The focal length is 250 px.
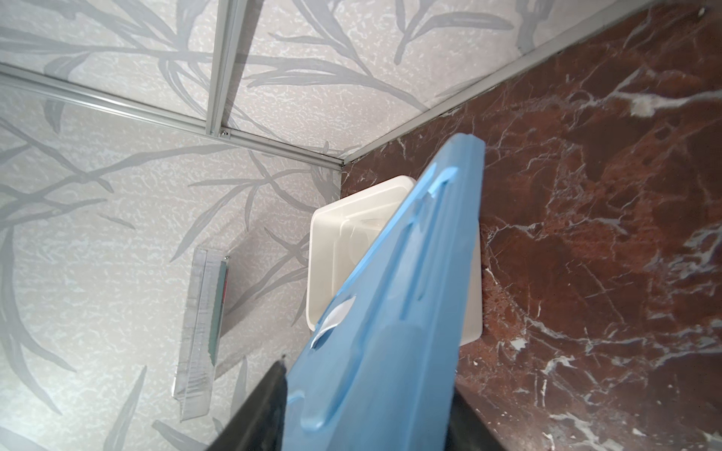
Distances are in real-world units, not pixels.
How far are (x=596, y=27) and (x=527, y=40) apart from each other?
7.9cm

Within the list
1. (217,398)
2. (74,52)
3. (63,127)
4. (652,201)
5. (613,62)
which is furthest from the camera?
(217,398)

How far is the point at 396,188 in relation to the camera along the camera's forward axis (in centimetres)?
33.4

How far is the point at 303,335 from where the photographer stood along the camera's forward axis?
0.822 metres

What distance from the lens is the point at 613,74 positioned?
0.292 meters

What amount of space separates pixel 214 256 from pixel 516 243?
0.634 meters

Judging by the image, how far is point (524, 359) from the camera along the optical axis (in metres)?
0.342

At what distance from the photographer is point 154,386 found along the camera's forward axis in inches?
24.61

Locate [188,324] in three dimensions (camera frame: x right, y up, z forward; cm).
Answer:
(-42.0, -23.4, 65.5)

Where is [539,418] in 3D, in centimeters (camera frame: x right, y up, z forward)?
(23.9, -22.6, 32.1)

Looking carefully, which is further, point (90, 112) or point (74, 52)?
point (90, 112)

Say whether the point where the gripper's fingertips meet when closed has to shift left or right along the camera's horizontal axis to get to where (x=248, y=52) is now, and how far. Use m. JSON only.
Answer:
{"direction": "left", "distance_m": 0.177}

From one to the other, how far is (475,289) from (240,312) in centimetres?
63.0

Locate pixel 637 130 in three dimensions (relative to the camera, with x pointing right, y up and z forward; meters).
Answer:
(0.306, 0.097, 0.271)

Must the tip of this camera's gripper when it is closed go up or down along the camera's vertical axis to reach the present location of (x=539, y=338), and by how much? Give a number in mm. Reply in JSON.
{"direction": "down", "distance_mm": 85}

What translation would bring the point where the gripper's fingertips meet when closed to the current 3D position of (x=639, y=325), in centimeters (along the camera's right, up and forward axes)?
(29.3, -4.3, 16.3)

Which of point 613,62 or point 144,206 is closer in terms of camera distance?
point 613,62

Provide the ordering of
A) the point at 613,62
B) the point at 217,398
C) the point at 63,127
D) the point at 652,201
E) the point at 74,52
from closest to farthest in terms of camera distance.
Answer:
the point at 652,201
the point at 613,62
the point at 74,52
the point at 63,127
the point at 217,398

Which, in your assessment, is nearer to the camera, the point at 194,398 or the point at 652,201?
the point at 652,201

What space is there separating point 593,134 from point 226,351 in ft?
2.851

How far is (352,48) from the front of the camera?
41.5 centimetres

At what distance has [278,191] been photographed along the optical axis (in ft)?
2.622

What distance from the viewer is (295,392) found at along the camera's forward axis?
15.2cm

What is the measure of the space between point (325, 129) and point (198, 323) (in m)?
0.563

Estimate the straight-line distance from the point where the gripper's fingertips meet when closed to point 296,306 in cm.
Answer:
76.3

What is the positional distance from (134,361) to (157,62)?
0.624 m

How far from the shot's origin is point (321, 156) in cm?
84.6
